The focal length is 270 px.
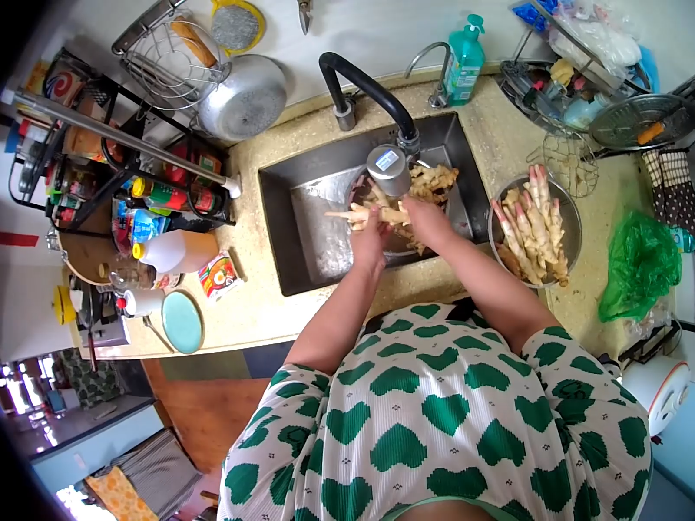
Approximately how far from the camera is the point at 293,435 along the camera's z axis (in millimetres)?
228

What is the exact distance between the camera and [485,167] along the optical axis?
565 mm

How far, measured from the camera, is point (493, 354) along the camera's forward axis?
26.5 cm

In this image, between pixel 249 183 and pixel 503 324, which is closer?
pixel 503 324

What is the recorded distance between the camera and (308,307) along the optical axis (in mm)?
654

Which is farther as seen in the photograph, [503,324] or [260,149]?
[260,149]

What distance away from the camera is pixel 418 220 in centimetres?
50.3

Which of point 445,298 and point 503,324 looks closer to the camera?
point 503,324

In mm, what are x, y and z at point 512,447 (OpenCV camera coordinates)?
(125, 155, 146)

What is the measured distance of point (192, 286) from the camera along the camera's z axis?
0.723 m

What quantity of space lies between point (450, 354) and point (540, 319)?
0.161 m

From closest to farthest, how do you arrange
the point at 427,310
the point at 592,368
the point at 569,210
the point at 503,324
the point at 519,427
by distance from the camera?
the point at 519,427
the point at 592,368
the point at 503,324
the point at 427,310
the point at 569,210

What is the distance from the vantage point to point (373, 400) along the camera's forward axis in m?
0.230

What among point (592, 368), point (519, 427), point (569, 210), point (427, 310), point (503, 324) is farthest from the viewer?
point (569, 210)

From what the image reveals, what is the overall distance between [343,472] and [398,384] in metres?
0.107

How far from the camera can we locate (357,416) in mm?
220

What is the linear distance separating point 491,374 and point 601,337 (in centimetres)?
65.0

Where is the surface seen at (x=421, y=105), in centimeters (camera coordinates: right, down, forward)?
(18.6, -40.9, 60.4)

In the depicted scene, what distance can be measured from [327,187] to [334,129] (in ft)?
0.859

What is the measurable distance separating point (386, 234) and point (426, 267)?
0.126 metres

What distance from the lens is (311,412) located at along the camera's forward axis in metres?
0.271

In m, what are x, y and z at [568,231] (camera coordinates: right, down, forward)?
(0.625, -0.078, 0.572)

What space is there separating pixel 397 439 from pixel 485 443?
0.076 meters
